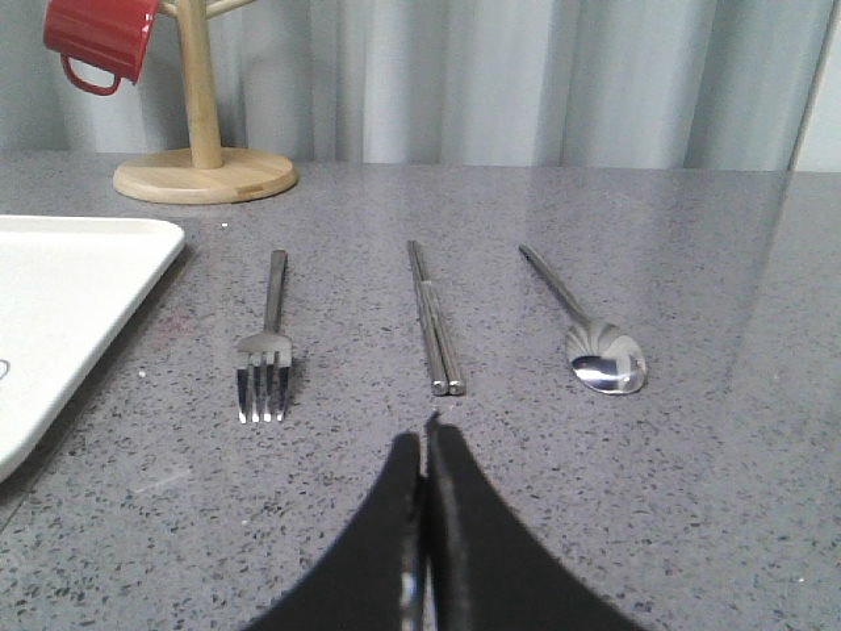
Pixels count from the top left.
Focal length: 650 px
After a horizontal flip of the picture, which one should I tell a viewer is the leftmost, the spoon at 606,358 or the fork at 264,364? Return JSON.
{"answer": "the spoon"}
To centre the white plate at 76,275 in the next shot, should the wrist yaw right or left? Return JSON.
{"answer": "left"}
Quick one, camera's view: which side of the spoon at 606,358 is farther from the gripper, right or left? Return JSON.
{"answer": "right"}
